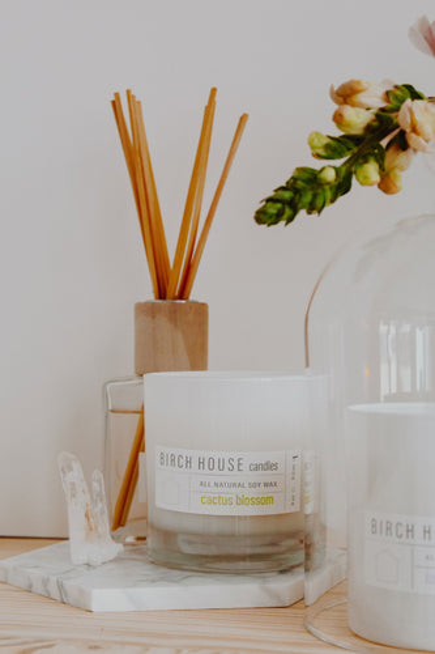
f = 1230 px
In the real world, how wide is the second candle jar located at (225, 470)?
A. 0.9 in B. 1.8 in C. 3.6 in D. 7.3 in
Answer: C
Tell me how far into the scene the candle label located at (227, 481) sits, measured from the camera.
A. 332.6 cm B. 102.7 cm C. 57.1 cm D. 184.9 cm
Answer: C
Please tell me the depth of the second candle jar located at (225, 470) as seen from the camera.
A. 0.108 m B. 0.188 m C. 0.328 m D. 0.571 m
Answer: D
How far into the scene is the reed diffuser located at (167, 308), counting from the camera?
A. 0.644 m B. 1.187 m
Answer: A
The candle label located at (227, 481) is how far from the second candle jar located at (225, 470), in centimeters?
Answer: 0.6 cm
